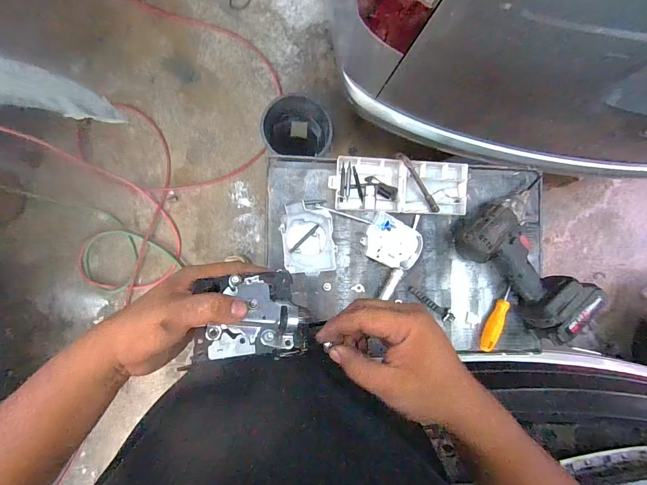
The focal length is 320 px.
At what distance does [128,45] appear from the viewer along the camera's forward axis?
4.528ft

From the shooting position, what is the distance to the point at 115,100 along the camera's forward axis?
134.1 centimetres

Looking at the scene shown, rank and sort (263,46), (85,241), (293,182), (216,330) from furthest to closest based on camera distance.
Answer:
(263,46) → (85,241) → (293,182) → (216,330)

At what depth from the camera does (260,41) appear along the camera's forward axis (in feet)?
4.589

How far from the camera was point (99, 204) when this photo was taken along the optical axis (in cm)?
128.3

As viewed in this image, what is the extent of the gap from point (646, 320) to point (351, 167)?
1774 millimetres

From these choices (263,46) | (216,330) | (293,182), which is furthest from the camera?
(263,46)

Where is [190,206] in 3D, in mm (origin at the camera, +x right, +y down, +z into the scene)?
(-550, -148, 1339)

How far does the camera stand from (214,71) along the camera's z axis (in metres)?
1.382

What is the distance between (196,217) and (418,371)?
1.260 metres

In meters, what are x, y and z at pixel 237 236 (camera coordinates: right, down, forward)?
(-0.362, -0.026, 1.369)

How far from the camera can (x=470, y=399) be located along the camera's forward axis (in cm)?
27.4

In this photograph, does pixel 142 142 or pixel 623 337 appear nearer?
pixel 142 142

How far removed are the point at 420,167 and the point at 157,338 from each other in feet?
1.475

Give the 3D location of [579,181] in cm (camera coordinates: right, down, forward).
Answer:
(116.2, -27.7, 146.8)

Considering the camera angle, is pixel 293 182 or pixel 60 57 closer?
pixel 293 182

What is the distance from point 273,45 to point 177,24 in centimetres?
42.2

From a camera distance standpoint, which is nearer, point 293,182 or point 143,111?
point 293,182

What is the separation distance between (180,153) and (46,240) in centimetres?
59.9

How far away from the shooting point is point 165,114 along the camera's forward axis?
1345 millimetres

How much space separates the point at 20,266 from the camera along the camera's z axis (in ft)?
3.932

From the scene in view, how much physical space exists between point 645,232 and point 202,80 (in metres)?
2.098

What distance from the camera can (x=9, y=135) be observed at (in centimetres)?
117.7
